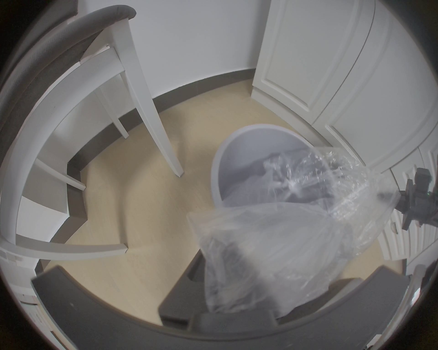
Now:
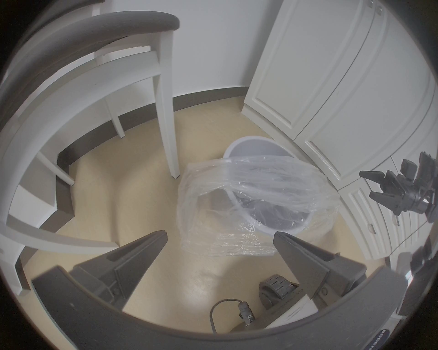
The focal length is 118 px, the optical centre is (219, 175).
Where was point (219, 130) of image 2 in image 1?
[226, 119]
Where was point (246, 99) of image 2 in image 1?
[254, 82]
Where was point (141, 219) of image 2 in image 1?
[147, 220]
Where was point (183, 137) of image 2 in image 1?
[186, 130]
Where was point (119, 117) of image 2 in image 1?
[119, 118]
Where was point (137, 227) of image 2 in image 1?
[143, 228]
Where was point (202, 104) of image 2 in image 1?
[207, 93]
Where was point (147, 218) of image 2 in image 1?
[152, 219]
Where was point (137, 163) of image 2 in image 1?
[141, 163]
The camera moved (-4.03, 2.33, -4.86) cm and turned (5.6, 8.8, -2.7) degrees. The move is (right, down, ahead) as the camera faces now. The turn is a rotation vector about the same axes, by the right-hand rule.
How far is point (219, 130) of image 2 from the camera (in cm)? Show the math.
In image 1: (226, 119)
Lens distortion: small
Without the rotation = (226, 119) rotated by (-5.6, -8.8, 2.7) degrees = (210, 132)
Parallax in x = 210 - 219 = -9 px, too small to triangulate
Depth by eye ≈ 62.2 cm
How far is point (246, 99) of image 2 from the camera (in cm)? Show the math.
In image 1: (254, 82)
Lens distortion: too large to triangulate
Depth by eye ≈ 66.8 cm
